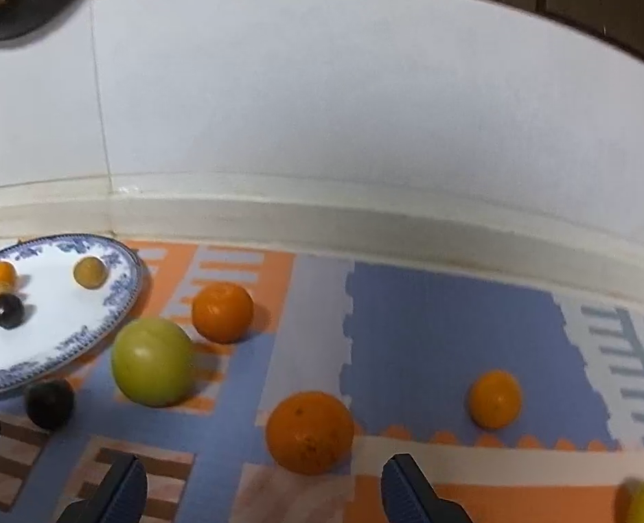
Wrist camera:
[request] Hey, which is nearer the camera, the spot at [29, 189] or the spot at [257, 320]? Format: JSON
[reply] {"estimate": "spot at [257, 320]"}
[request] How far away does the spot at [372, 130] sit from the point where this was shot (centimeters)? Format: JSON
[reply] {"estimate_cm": 35.0}
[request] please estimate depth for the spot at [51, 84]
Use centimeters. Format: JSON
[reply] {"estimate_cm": 32.8}
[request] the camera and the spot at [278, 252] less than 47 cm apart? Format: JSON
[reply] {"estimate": true}
